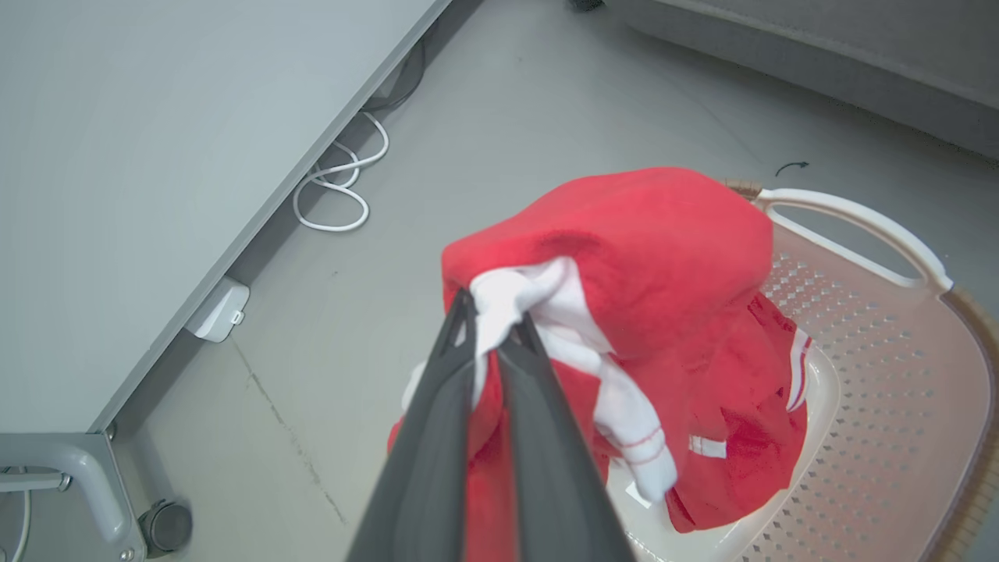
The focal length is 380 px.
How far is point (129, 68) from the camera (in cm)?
35.1
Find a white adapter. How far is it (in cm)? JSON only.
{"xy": [219, 311], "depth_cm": 55.7}
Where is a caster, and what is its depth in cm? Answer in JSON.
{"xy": [165, 525], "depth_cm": 45.6}
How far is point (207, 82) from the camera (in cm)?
40.8
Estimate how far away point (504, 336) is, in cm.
8.0
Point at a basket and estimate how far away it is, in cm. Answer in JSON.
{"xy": [882, 391], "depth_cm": 26.7}
